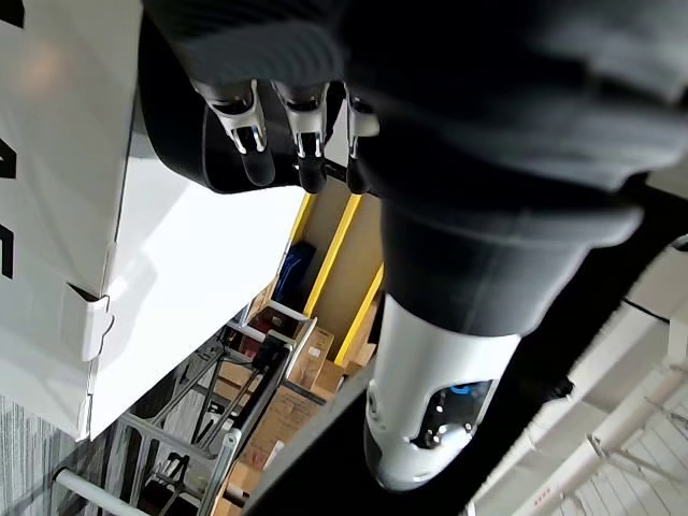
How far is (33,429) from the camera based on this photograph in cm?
100.3

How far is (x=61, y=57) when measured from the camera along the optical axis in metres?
0.160

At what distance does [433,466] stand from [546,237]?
73 mm

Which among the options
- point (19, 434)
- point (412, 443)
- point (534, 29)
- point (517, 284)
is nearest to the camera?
point (534, 29)

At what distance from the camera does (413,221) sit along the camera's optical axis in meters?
0.061

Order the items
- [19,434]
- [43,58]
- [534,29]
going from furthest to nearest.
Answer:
1. [19,434]
2. [43,58]
3. [534,29]

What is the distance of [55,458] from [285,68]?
1.691 meters

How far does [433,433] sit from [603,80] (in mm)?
81

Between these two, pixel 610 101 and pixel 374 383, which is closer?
pixel 610 101

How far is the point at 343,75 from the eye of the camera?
0.062 metres

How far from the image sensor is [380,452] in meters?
0.095

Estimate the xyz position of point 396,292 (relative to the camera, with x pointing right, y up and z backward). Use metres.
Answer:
(0.009, -0.006, -0.072)

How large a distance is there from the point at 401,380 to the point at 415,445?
22 millimetres

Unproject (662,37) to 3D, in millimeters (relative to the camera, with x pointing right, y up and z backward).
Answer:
(39, 29, -40)

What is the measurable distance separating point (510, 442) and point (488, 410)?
1.6 cm

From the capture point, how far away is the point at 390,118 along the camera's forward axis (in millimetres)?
57

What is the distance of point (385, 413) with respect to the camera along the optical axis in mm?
89

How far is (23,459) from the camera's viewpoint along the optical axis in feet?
3.285

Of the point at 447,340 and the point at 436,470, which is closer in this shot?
the point at 447,340

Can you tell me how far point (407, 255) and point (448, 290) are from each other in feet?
0.035

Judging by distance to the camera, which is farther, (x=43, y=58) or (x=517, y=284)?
(x=43, y=58)

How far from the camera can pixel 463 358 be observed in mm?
71

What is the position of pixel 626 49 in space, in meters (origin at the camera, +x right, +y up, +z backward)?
(0.034, 0.027, -0.041)
